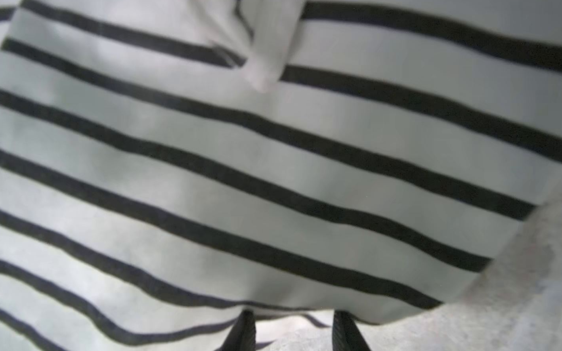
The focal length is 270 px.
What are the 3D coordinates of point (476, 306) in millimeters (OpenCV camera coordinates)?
(68, 43, 91)

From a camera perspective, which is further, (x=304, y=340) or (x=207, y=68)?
(x=304, y=340)

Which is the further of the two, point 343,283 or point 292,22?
point 343,283

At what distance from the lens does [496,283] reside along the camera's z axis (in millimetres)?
87

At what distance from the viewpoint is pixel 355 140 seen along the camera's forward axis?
86mm

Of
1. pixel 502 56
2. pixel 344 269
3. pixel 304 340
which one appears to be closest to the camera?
pixel 502 56

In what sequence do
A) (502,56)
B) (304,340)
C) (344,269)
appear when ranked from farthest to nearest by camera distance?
(304,340)
(344,269)
(502,56)

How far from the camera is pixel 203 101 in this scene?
0.275 ft

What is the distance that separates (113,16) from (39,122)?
0.043 meters

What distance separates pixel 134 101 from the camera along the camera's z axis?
0.283ft

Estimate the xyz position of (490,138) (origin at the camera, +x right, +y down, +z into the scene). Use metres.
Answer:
(0.063, -0.010, 0.077)

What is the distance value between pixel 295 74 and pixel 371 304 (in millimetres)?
81

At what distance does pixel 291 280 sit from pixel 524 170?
84 millimetres

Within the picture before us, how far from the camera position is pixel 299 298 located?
0.344ft

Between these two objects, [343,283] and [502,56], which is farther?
[343,283]

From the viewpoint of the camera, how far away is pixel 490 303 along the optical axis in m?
0.089

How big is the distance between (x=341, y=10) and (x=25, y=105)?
4.17 inches

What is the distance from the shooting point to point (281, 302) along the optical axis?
10.7cm

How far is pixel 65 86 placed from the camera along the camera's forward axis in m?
0.089

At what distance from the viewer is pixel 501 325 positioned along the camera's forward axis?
0.089 metres

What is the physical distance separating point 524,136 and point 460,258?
0.040 metres

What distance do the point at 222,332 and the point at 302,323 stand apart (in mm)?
37

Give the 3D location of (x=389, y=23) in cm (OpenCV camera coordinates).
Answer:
(3.0, -4.0, 7.3)
